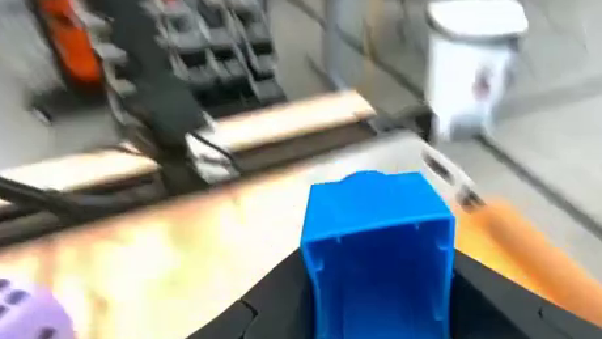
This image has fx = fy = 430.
I want to know how far the point at column 525, row 194 is from the camera. Measure in m. Answer in a sentence. The distance between the lens and the point at column 525, row 194 is 1.844 metres.
Could you estimate how far the blue brick located at column 377, row 266 is from the camera (m)? Answer in a sentence. The picture puts the blue brick located at column 377, row 266 at a depth of 0.084 metres.
Along the viewing direction, how far away is the point at column 377, row 4 (m)? Answer in a sentence. In camera coordinates, the point at column 377, row 4 has a depth of 3.541 metres.
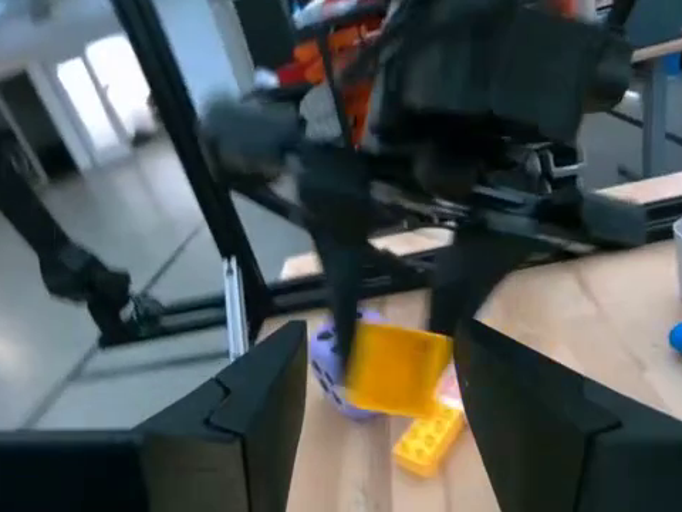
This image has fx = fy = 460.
I want to know how far the point at column 469, row 326 is from the camera. Measure in m. Answer in a sentence. The distance between the lens and the point at column 469, row 326 is 0.101 metres.
Could you estimate how far the point at column 212, row 51 is from the camera (m)? Answer in a sentence. The picture puts the point at column 212, row 51 at a depth of 4.890 metres.
Along the viewing direction, how far away is the point at column 377, row 286 (m)? Answer in a sentence. In camera coordinates, the point at column 377, row 286 has a depth of 0.646 metres.
